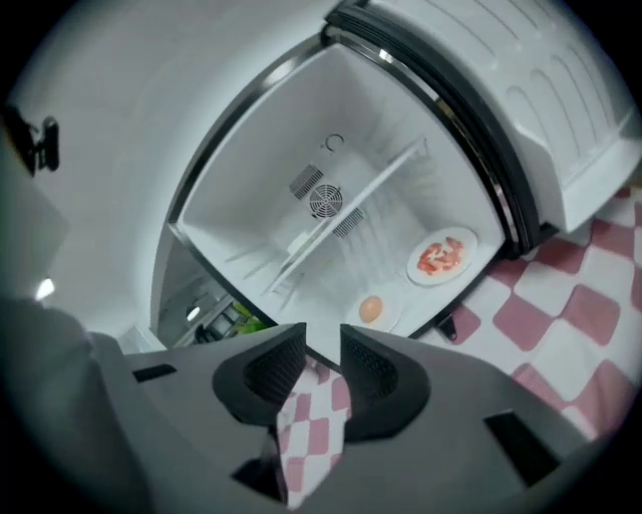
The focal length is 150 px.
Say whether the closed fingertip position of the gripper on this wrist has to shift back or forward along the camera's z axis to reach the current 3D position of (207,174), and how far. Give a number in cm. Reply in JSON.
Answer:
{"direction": "forward", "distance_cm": 7.0}

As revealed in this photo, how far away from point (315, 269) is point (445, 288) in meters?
0.311

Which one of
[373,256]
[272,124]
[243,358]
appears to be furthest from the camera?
[373,256]

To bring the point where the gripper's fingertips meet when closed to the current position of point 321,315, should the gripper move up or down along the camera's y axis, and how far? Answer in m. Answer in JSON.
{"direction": "down", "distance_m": 0.086}

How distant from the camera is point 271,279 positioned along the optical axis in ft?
0.945

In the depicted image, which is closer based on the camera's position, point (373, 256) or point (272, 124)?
point (272, 124)

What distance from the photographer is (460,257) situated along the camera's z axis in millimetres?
216

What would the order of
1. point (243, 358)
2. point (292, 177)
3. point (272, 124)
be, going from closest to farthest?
point (243, 358) → point (272, 124) → point (292, 177)

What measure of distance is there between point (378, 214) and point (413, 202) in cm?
9.6

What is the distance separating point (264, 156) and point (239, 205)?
0.118 metres

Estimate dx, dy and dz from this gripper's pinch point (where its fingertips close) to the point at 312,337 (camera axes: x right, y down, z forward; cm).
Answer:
(-0.9, 9.6, 14.2)

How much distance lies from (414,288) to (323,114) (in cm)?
40.6

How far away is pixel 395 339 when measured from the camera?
0.077 m

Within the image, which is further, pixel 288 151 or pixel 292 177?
pixel 292 177

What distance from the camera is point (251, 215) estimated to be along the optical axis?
1.210 feet

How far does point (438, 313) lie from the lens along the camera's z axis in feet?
0.686

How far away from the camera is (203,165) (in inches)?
6.65

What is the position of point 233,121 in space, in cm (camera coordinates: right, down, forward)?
(-12.0, -17.9, 15.1)

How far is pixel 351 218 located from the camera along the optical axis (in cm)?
38.4

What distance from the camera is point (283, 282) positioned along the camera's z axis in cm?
31.0

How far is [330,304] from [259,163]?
1.194 ft

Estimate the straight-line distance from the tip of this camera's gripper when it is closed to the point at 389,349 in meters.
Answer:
0.058

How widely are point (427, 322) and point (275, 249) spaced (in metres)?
0.372

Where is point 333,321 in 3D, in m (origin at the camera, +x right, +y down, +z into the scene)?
(0.028, 0.159, 0.336)

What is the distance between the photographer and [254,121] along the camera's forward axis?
0.538 feet

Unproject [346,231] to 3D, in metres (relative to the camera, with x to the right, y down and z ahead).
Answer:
(0.066, -0.058, 0.394)

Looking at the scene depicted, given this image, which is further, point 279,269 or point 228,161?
point 279,269
